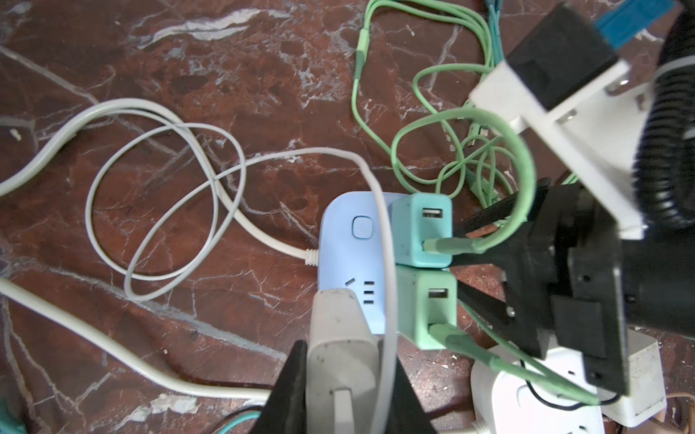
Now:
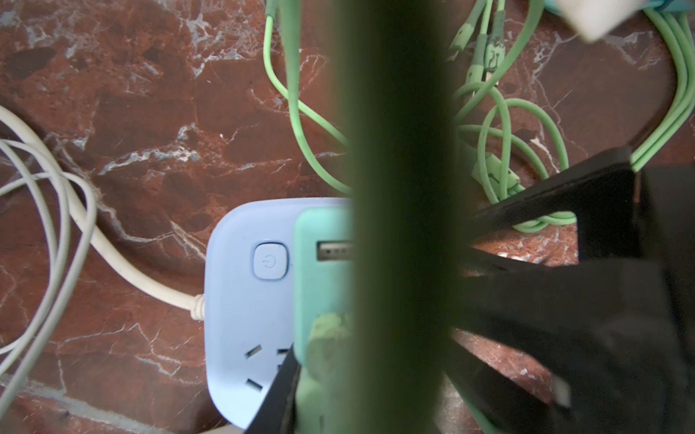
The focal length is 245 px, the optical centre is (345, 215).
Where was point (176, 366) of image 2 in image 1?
[277, 301]
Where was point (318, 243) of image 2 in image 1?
[423, 209]
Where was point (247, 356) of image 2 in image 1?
[346, 284]
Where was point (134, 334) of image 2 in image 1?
[249, 277]
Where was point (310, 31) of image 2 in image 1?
[377, 89]
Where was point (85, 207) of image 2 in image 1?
[220, 187]
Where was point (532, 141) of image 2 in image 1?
[505, 172]
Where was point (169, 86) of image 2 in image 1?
[284, 112]
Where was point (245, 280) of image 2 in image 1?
[346, 238]
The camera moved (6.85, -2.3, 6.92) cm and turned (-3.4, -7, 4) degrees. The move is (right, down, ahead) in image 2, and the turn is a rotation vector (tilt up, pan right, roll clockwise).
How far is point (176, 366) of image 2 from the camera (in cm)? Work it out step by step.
In image 1: (277, 301)
Lens distortion: small, but non-square pixels can throw off triangulation
Estimated depth ≈ 13.6 cm
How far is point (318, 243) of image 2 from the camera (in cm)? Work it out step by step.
In image 1: (423, 209)
Lens distortion: small
With the camera's turn undone = (423, 209) rotated by (3.4, 7, -4) degrees = (457, 187)
Parallax in x = 457 - 318 = 139 px
Pixels from centre = 457 - 345 = 112 px
Depth = (focal length × move right - pixels from centre × move ahead) / parallax = (245 × 6.85 - 112 × 6.92) / 139 = (1678.25 - 775.04) / 139 = 903.21 / 139 = 6.5 cm
